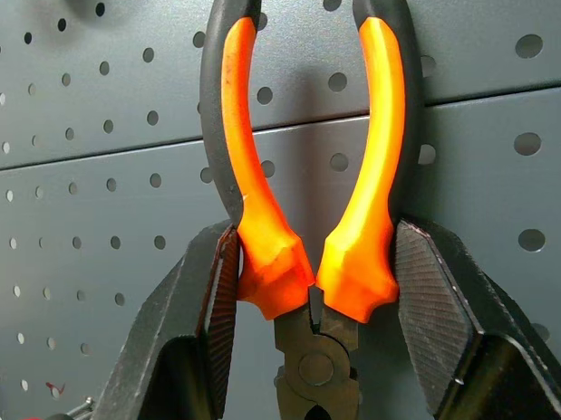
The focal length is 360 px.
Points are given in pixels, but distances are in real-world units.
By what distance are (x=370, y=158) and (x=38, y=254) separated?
0.593ft

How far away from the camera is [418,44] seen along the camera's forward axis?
0.097m

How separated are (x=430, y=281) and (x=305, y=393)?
4.4 cm

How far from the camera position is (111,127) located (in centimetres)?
15.1

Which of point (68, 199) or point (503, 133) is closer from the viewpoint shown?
point (503, 133)

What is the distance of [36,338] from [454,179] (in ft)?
0.708

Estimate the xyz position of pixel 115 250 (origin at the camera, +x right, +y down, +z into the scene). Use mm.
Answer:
(-72, 18, 155)

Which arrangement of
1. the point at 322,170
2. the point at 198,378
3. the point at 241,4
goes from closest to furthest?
the point at 198,378
the point at 241,4
the point at 322,170

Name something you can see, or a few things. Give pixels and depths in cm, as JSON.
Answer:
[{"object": "orange-and-black rubber-sleeved pliers", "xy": [266, 234], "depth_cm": 8.5}]

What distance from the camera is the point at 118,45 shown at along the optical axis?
14.8cm

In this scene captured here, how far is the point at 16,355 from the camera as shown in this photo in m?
0.200

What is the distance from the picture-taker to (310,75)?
0.114 meters

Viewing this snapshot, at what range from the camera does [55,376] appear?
184 millimetres

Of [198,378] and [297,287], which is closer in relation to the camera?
[198,378]

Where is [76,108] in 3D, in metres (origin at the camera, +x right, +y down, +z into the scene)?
(-0.093, -0.047, 0.161)

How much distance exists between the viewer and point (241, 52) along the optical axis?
85mm

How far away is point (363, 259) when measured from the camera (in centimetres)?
8.3

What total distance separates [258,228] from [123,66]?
0.354 feet
